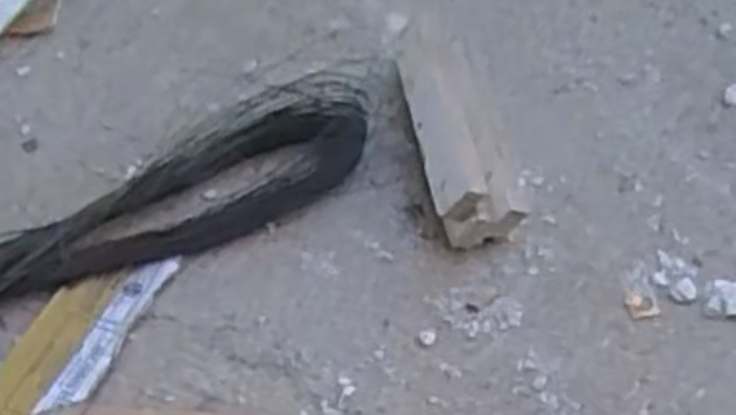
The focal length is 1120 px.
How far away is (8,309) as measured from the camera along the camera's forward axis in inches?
30.80

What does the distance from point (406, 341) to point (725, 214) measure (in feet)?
0.821

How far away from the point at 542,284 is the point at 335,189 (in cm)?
17.0

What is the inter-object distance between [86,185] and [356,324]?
0.786 ft

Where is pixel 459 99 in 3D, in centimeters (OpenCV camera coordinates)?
(6.6, -7.8, 81.6)

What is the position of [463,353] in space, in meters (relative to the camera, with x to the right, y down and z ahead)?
(0.064, 0.098, 0.750)

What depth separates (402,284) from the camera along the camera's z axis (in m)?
0.779

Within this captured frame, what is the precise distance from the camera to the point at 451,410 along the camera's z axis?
729 mm

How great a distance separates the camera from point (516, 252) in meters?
0.791

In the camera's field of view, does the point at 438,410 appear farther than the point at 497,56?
No

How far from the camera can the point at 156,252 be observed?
810 mm

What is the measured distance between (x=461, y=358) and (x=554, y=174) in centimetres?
16.5

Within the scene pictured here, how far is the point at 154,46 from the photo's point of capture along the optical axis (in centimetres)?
91.7

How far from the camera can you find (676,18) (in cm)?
89.8

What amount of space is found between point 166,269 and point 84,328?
70 millimetres

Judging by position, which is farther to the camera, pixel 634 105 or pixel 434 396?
pixel 634 105

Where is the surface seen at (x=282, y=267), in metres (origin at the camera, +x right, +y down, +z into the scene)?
(-0.061, 0.043, 0.797)

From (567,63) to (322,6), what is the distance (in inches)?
8.19

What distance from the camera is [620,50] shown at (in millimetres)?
884

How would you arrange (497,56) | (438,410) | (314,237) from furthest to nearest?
(497,56)
(314,237)
(438,410)

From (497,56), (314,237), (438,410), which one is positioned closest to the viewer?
(438,410)

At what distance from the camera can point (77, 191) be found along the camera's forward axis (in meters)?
0.849
